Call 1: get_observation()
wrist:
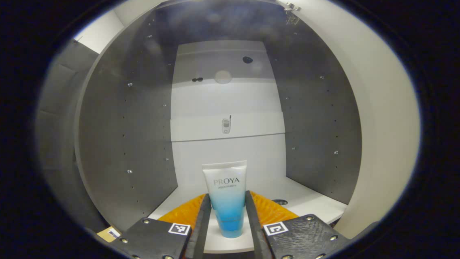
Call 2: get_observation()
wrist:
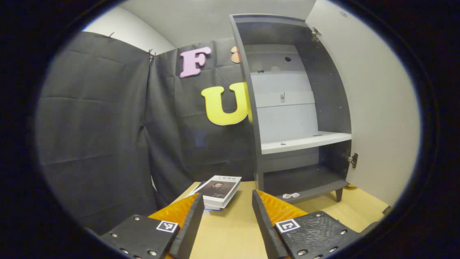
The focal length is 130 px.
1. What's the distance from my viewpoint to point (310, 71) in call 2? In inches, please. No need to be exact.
22
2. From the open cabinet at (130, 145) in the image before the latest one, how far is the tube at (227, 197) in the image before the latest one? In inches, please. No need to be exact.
7
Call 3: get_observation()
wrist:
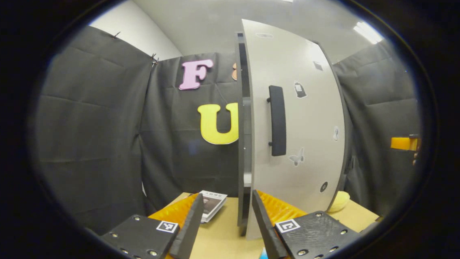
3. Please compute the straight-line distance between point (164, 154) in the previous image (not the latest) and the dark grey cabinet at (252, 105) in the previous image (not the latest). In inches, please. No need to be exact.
33
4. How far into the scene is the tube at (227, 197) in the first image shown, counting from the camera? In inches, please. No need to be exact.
5
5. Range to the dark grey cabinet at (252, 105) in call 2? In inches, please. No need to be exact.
14
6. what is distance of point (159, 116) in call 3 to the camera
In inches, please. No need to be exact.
35
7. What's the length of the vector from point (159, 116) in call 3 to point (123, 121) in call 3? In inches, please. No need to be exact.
12
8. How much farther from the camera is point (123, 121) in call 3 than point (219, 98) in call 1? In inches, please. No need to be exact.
12
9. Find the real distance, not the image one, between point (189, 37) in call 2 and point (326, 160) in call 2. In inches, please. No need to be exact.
107
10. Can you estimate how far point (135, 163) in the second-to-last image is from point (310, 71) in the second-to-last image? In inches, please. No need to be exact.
51
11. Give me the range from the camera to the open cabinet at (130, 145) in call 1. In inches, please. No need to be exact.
7
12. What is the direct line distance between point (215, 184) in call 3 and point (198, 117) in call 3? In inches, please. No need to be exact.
23
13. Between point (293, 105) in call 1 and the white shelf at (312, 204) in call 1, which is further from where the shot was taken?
point (293, 105) in call 1
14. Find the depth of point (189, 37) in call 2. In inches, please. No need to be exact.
68
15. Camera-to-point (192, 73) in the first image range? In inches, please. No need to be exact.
16
